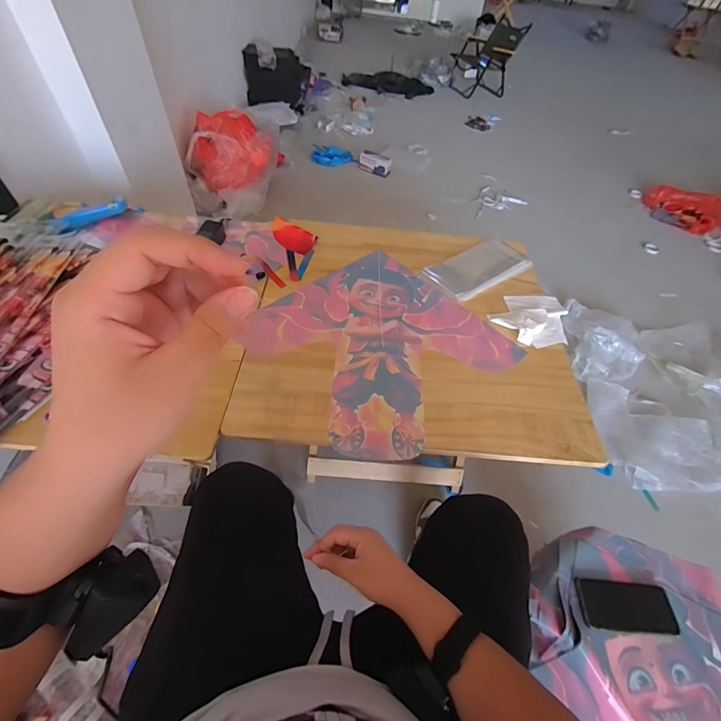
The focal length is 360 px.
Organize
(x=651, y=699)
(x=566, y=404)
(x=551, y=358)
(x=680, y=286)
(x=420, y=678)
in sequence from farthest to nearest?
1. (x=680, y=286)
2. (x=551, y=358)
3. (x=566, y=404)
4. (x=651, y=699)
5. (x=420, y=678)

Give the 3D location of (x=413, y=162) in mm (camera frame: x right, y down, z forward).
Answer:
(367, -1371, 2483)

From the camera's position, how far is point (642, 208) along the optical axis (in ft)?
7.295

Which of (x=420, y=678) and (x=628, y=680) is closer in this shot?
(x=420, y=678)

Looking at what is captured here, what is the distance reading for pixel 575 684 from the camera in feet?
1.986

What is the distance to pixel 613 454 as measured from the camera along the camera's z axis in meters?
1.292

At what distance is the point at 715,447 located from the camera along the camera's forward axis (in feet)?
4.085

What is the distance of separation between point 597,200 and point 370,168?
4.752 feet

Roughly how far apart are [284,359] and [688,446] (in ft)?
4.728

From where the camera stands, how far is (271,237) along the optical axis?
108.3cm

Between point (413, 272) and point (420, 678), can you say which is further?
point (413, 272)

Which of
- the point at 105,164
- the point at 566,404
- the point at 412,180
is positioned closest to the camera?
the point at 566,404

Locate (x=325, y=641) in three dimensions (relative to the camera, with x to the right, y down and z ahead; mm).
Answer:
(-44, 360, 460)

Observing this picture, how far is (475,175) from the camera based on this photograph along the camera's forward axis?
7.937 feet

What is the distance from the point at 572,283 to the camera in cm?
187.4

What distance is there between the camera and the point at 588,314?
1.627 metres

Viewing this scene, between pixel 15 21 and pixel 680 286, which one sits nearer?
pixel 15 21

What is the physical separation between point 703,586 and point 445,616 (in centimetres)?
61.5

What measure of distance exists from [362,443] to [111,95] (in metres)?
1.425

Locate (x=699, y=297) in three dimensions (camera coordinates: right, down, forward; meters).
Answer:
(1.635, -0.303, 1.730)

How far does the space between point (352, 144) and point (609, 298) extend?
1922 millimetres

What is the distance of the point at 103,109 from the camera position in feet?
3.886

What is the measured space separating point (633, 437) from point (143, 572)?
1.598 m
